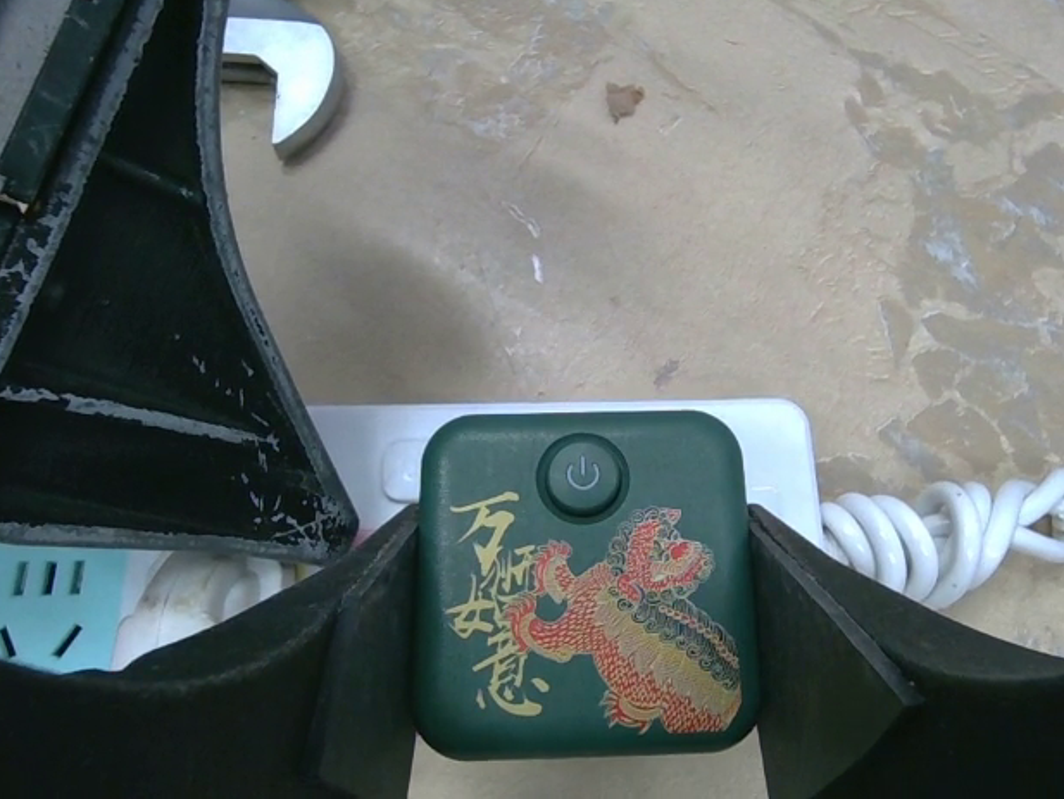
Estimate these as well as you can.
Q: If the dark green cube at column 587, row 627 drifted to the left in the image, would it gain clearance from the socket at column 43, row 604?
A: no
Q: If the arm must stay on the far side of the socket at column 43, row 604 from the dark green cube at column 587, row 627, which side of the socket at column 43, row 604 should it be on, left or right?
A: left
